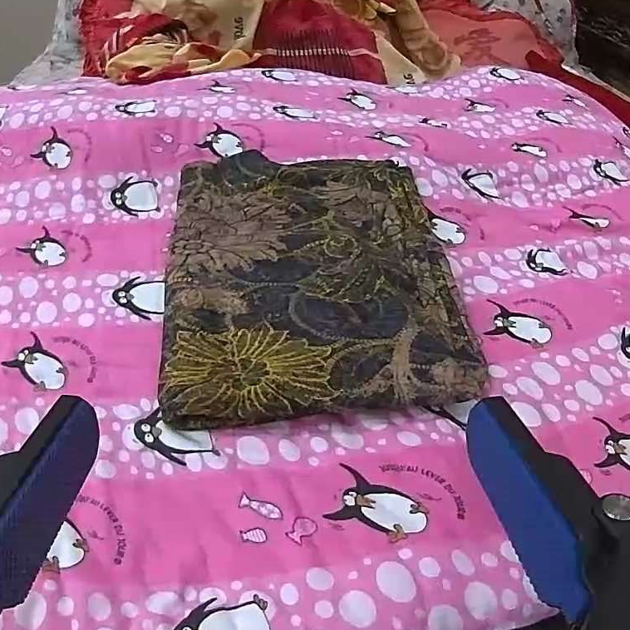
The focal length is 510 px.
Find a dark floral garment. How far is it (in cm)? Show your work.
Location: (307, 285)
Endpoints: (165, 296), (450, 267)
Size in the image = sqrt((450 - 165)**2 + (296 - 267)**2) = 286 px
Physical size ~ 23.1 cm
Depth = focal length * physical size / size in the image = 510 * 23.1 / 286 = 41.2 cm
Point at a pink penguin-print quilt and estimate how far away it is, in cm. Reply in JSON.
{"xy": [17, 235], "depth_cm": 45.5}
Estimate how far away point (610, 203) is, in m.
0.512
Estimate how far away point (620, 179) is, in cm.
53.8
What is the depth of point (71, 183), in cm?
50.7
